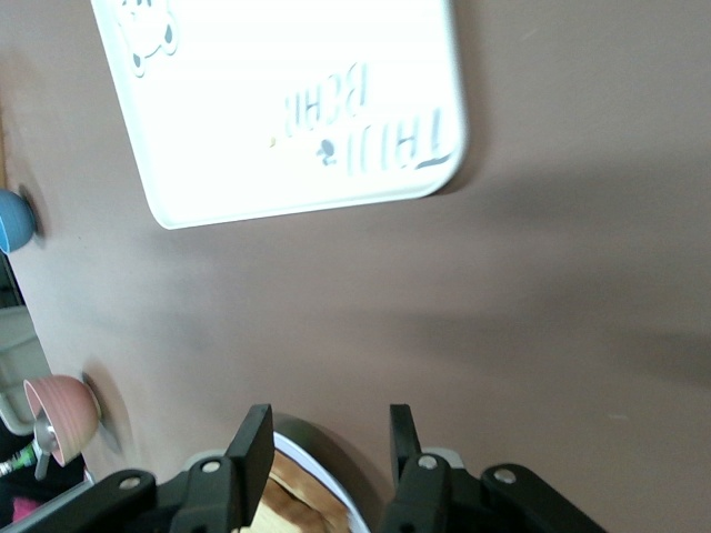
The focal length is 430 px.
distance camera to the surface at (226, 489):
10.4 centimetres
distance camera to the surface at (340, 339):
34.7 centimetres
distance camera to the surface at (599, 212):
20.1 centimetres
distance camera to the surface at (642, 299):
19.9 centimetres
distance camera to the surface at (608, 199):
19.7 centimetres
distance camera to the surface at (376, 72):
25.7 centimetres
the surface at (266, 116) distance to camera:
32.9 centimetres
